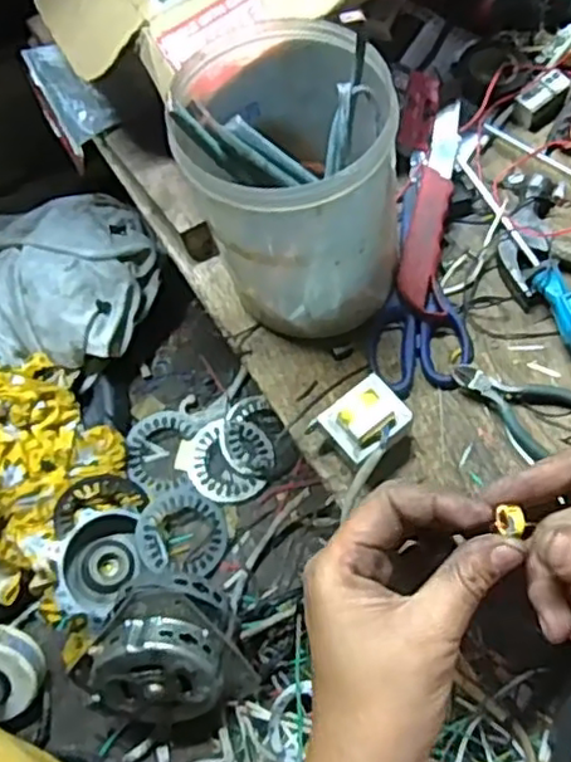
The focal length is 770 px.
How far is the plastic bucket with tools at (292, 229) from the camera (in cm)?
52.3
